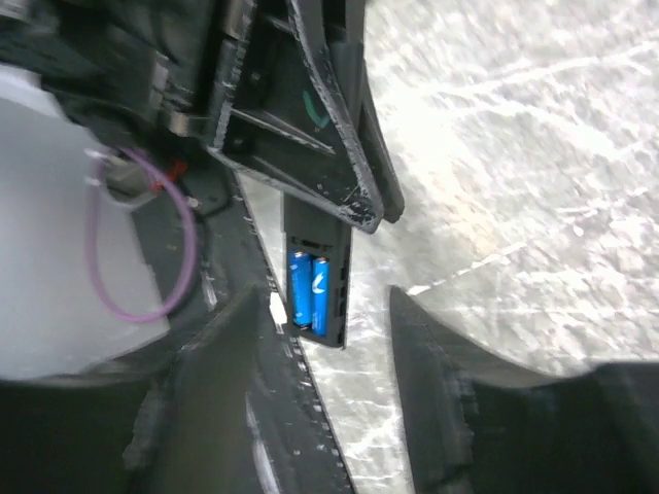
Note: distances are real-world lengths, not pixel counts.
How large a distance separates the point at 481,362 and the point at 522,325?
0.915 ft

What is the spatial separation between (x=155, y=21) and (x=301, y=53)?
77 mm

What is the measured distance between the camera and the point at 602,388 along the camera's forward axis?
1.27 inches

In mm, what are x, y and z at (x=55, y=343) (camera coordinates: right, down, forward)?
(-306, 107, 436)

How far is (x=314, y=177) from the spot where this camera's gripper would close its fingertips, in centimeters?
5.8

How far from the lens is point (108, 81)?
0.913ft

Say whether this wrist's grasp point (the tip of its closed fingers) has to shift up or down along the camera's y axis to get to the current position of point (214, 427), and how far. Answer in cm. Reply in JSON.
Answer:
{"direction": "down", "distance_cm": 2.3}

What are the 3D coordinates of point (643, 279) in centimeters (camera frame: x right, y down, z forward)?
(23.7, 2.7, 31.0)

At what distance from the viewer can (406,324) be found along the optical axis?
103 mm

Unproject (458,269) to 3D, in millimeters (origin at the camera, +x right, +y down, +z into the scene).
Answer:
(104, 21, 346)

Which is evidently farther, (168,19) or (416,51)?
(416,51)

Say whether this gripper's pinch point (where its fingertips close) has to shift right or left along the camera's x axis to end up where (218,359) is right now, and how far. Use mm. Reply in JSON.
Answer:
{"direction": "left", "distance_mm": 22}

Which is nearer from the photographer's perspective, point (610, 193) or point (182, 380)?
point (182, 380)

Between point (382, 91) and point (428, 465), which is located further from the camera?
point (382, 91)

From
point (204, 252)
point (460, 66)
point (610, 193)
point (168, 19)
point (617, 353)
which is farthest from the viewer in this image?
point (204, 252)

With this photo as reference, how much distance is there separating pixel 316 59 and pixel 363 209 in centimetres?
6.3

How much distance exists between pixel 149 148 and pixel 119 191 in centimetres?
9.1

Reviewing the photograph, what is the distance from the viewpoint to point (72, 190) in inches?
18.37

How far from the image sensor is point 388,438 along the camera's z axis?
1.102 feet

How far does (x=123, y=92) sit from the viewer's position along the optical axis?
0.289 meters

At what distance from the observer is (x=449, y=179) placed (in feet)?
1.186

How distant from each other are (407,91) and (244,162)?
0.255 meters

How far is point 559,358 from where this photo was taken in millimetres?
314

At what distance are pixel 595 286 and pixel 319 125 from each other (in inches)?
10.60

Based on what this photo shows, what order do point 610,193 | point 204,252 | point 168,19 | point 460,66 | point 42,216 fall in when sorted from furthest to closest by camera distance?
point 42,216 → point 204,252 → point 460,66 → point 610,193 → point 168,19

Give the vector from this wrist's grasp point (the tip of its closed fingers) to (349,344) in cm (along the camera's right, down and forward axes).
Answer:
(1.7, 6.9, 20.9)

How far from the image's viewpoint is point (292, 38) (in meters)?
0.167
